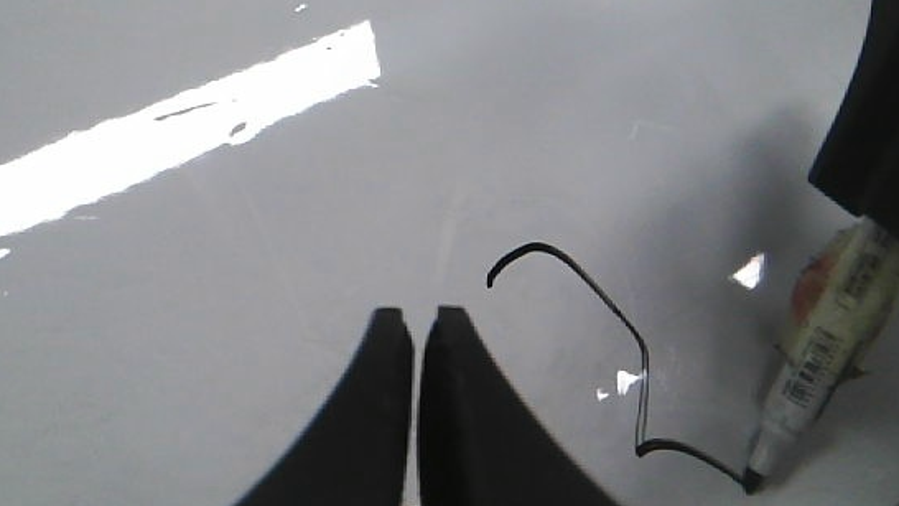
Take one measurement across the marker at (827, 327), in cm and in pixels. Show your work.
Actual size ≈ 8.6 cm
Opposite edges: (744, 482), (881, 228)
Size in pixels = √((881 − 744)² + (482 − 228)²) = 289 px
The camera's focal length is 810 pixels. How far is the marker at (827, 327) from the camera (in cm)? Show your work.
Distance = focal length × actual size ÷ size in pixels = 810 × 8.6 ÷ 289 = 24.1 cm
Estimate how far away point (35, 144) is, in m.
0.229
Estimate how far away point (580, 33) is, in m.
0.319
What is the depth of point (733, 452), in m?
0.248
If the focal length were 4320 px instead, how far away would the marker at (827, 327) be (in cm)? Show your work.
Distance = focal length × actual size ÷ size in pixels = 4320 × 8.6 ÷ 289 = 128.6 cm
